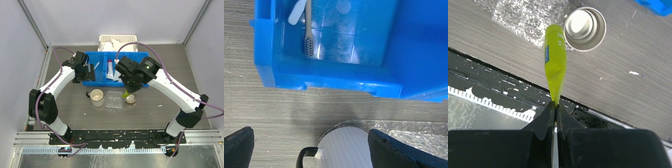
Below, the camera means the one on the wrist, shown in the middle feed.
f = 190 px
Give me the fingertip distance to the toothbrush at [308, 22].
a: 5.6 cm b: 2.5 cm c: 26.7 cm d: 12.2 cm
d: 12.2 cm
